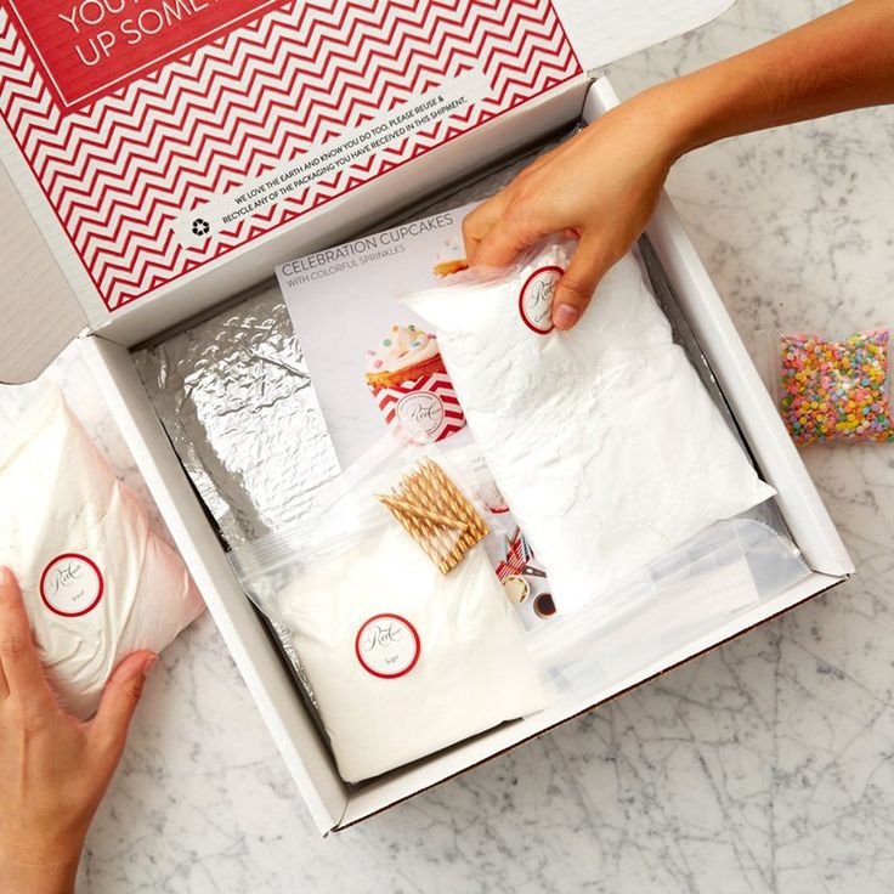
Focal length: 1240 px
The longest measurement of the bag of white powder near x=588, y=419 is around 18.5 centimeters.
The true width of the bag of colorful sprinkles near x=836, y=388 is 7.2 centimeters.
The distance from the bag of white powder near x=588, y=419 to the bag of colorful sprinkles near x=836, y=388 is 18.9 centimeters.
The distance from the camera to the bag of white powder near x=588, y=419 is 66.5 centimeters.
